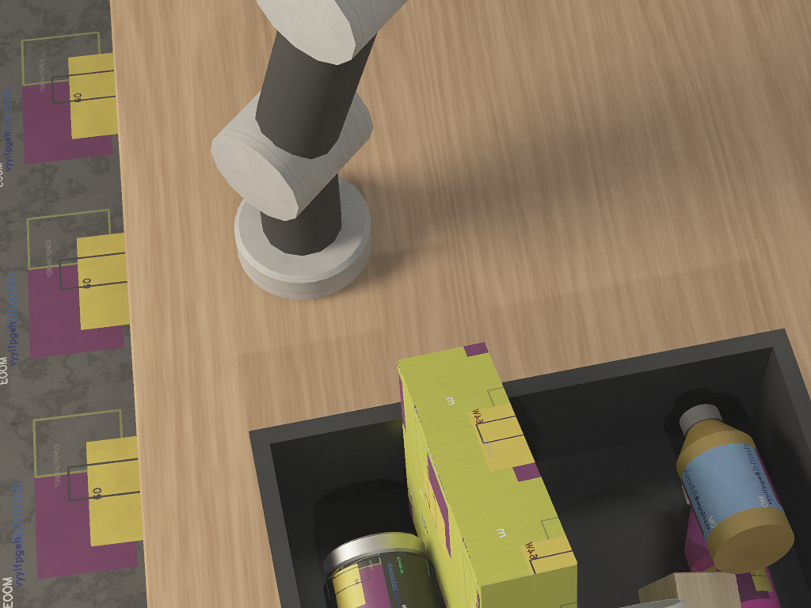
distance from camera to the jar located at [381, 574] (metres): 1.32
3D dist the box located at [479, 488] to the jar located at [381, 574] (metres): 0.12
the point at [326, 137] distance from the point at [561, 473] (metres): 0.32
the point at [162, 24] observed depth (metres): 1.71
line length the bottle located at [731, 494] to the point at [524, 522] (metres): 0.19
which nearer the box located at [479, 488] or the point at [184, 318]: box located at [479, 488]
